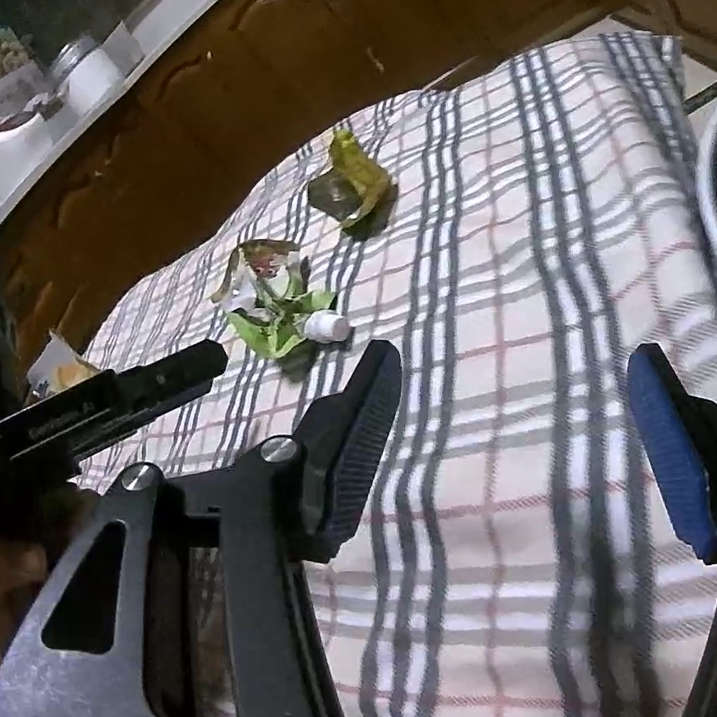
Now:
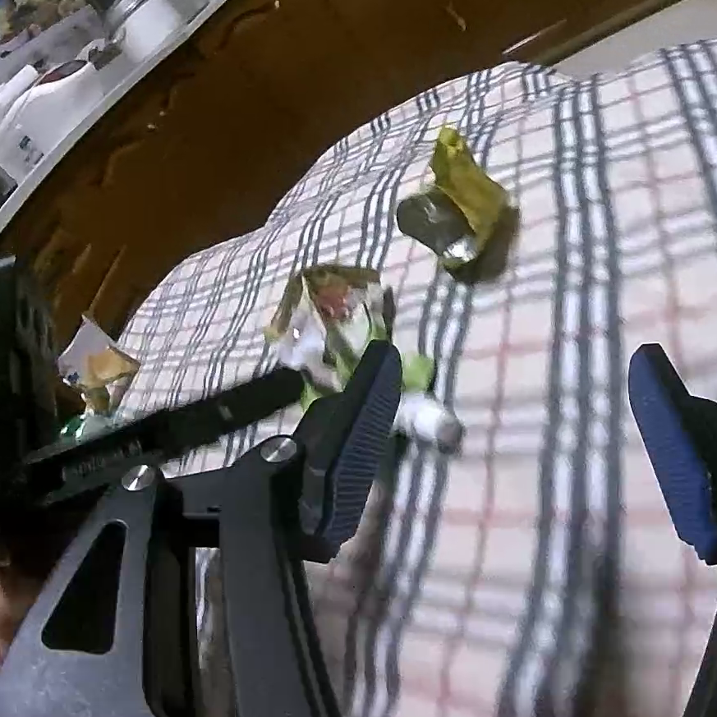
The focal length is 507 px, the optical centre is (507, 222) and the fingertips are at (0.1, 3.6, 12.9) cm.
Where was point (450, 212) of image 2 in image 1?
[348, 191]
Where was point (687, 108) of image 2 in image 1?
[520, 96]
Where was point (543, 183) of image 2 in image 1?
[415, 163]
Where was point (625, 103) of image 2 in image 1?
[478, 99]
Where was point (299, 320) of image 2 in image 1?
[237, 282]
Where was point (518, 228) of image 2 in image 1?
[397, 198]
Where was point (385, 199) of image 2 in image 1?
[304, 197]
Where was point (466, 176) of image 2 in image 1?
[356, 161]
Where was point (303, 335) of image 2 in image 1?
[240, 291]
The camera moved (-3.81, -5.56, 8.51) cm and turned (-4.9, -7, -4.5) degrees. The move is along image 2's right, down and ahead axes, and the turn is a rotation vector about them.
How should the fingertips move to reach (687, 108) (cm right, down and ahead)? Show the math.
Match in image 1: (520, 96)
Lens distortion: too large to triangulate
Depth by eye ≈ 26.1 cm
Right of the camera ≈ 9.8 cm
Down from the camera ≈ -6.2 cm
Offset = (right, down, depth) - fingertips = (9.8, -6.2, 26.1) - (0.1, 3.6, 12.9) = (9.7, -9.8, 13.2) cm
Between the fingers? no
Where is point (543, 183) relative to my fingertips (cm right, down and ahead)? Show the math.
Match in image 1: (415, 163)
Lens distortion: small
Corrected for the turn = (415, 163) rotated by (4.9, 7, 4.5) degrees = (484, 115)
Disparity in y = 115 - 183 = -68 px
Pixels from centre = 115 - 222 = -107 px
Depth = (focal length · move down - pixels from centre · move ahead) / disparity = (507 · (-5.56) - (-107) · 8.51) / (-68) = (-2818.92 - (-910.57)) / (-68) = -1908.35 / (-68) = 28.1 cm
Right of the camera = (x - centre x) · depth / focal length = (543 - 507) · 28.1 / 507 = 2.0 cm
Down from the camera = (y - centre y) · depth / focal length = (183 - 222) · 28.1 / 507 = -2.2 cm
Offset = (right, down, depth) - fingertips = (2.0, -2.2, 28.1) - (0.1, 3.6, 12.9) = (1.9, -5.8, 15.2) cm
Between the fingers? no
